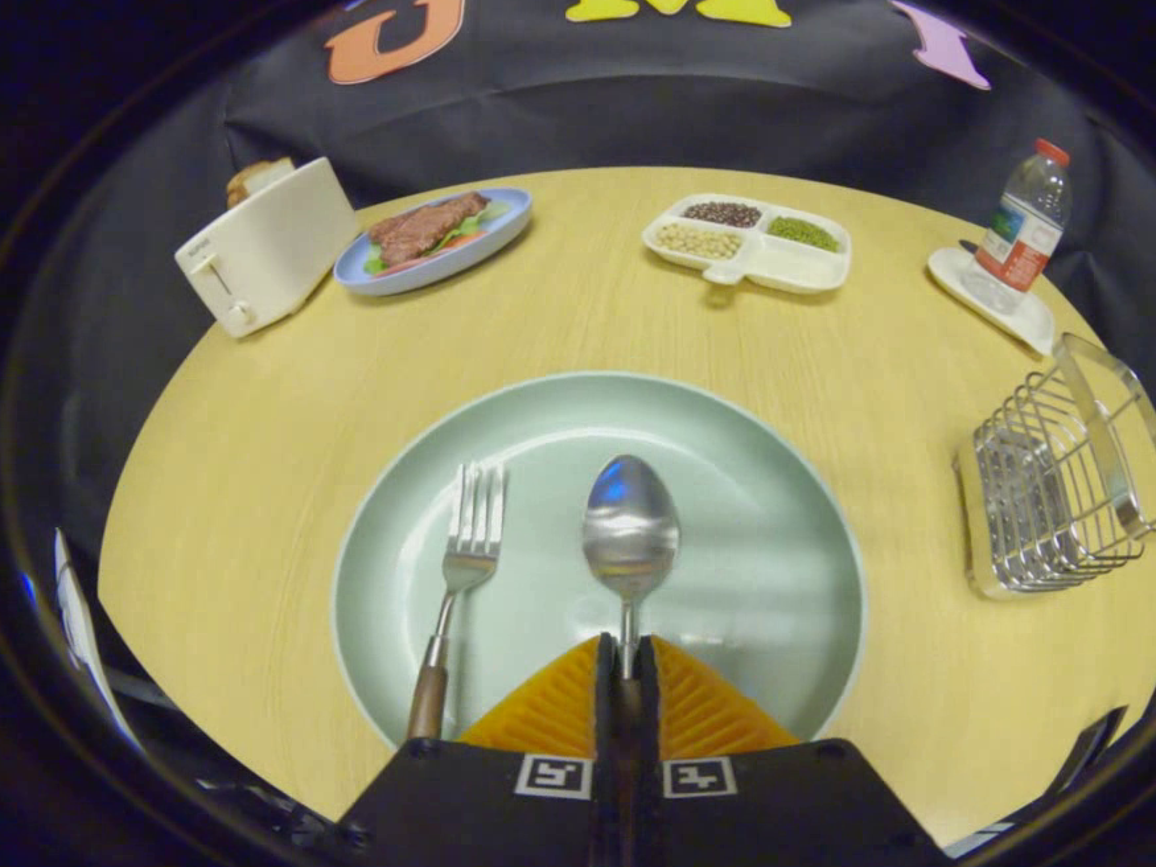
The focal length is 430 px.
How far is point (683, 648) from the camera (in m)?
0.14
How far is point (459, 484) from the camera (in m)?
0.18
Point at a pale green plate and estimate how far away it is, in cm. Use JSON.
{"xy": [762, 599], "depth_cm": 15.1}
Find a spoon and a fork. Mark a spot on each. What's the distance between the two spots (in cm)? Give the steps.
Spoon: at (630, 534), depth ≈ 15.5 cm
Fork: at (461, 572), depth ≈ 15.6 cm
Difference in the image plane ≈ 7.1 cm
Depth difference = 15.6 - 15.5 = 0.1 cm
Distance = √(difference in the image plane² + depth difference²) = √(7.1² + 0.1²) = 7.1 cm
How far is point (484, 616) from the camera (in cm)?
15.1
